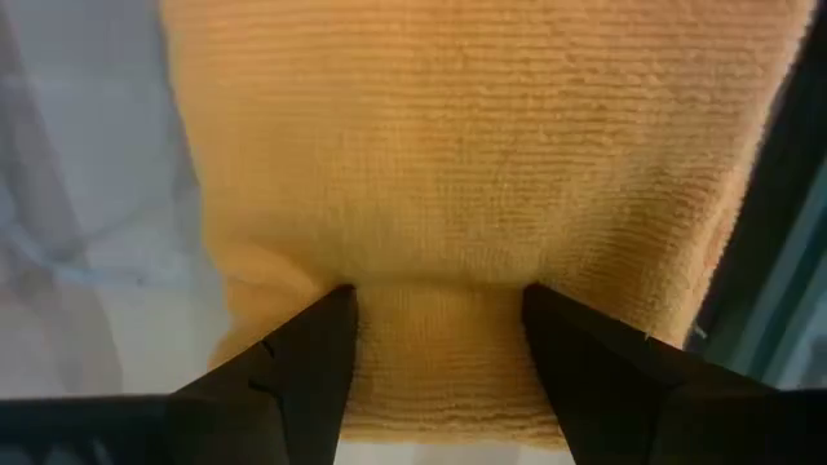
Give the depth of the orange towel seen at 478,154 relative to the camera.
A: 9.4 cm B: 1.3 cm C: 2.6 cm D: 4.9 cm
=> A
need to line up on the orange towel seen at 478,154, how much each way
A: right 0.5 cm / down 3.9 cm B: right 0.5 cm / up 3.9 cm
=> B
